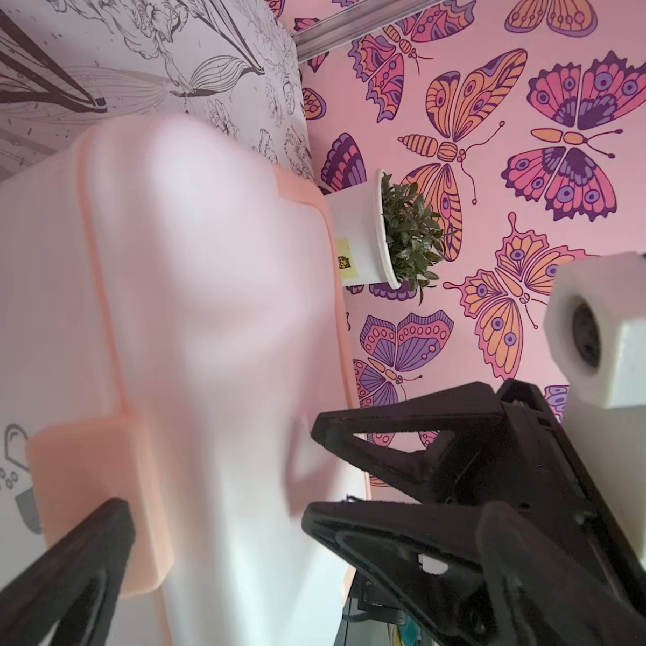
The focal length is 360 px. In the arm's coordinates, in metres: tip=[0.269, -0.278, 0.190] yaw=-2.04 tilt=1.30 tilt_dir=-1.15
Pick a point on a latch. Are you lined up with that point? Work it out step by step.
Latch: at (89, 492)
Spot straight below the gripper: (215, 516)
Offset right in the picture ≈ -0.025 m
Offset up in the picture ≈ 0.007 m
Picture right, in the arm's axes = (cos(yaw), sin(yaw)) = (cos(-2.04), sin(-2.04)) = (-0.452, -0.892)
Picture up, in the arm's axes = (-sin(yaw), cos(yaw)) = (0.892, -0.452)
Move = offset right × picture right + offset up × picture up = -0.025 × (-0.452, -0.892) + 0.007 × (0.892, -0.452) = (0.018, 0.019) m
New position = tip + move = (0.269, -0.278) + (0.018, 0.019) = (0.287, -0.259) m
Length of the move = √(0.018² + 0.019²) = 0.026 m
Lined up (within 0.02 m)? 0.026 ≥ 0.02, so no
